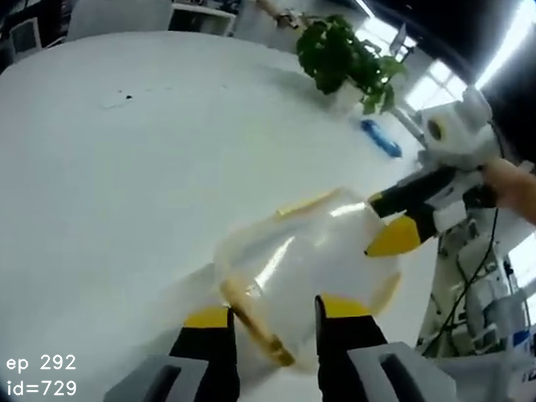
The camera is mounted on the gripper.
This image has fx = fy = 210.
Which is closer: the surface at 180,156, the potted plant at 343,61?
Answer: the surface at 180,156
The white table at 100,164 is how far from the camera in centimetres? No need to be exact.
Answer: 18 cm
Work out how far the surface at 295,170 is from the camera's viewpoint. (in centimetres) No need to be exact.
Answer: 32 cm
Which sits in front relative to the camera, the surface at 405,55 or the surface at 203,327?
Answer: the surface at 203,327
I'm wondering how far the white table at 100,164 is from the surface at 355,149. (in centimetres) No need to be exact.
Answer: 52 cm
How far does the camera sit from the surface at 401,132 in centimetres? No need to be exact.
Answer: 109 cm
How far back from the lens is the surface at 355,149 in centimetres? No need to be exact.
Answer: 49 cm
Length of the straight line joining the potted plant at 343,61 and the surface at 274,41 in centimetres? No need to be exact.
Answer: 84 cm
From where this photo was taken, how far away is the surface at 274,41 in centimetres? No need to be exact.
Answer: 102 cm
